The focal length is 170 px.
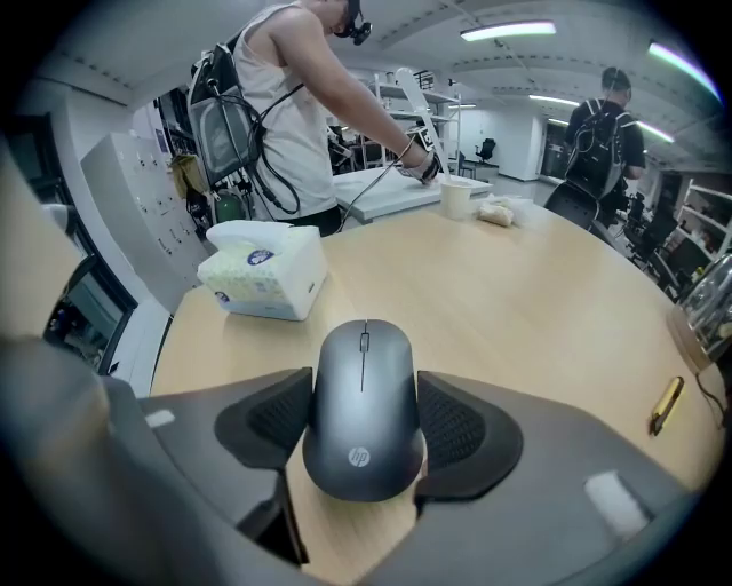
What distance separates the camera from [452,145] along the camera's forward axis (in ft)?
9.620

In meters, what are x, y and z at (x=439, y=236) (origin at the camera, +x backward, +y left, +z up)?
(-0.296, -0.134, 0.092)

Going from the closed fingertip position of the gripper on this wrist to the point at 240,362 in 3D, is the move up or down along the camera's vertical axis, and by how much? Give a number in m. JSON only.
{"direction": "down", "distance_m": 0.030}

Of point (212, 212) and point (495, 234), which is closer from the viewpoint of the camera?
point (495, 234)

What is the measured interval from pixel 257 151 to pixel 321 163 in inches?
7.55

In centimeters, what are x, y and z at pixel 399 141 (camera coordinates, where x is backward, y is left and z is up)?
(-39.1, -9.2, 40.2)

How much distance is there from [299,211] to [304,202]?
0.034 meters

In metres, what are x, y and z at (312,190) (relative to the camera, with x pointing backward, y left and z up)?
(-0.483, 0.166, 0.297)

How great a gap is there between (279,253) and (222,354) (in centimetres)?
14.7

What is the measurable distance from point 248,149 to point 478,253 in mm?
586

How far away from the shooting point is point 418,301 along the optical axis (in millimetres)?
195

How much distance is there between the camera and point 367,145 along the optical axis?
8.239 ft

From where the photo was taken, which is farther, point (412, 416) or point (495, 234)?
point (495, 234)

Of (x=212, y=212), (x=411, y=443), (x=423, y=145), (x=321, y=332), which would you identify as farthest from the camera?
(x=423, y=145)

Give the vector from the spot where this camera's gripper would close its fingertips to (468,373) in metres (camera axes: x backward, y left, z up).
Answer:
(-0.021, -0.095, -0.023)

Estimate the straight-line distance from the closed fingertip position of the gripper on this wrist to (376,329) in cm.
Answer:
2.9

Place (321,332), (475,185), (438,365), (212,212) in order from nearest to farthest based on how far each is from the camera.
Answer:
(438,365), (321,332), (212,212), (475,185)

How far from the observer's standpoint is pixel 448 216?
1.152ft

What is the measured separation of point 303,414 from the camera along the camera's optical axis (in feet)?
0.254

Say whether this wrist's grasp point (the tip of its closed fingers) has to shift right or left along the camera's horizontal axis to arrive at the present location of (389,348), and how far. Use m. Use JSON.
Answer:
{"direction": "right", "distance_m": 0.021}

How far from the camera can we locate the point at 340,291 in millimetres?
222

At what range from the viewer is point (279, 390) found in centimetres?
6.4

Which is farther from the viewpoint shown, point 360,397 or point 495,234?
point 495,234

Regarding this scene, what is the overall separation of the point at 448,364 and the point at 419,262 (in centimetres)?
15.1

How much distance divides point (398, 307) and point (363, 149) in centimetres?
339.0

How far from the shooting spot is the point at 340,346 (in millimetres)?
99

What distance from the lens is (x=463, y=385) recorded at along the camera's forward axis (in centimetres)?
6.4
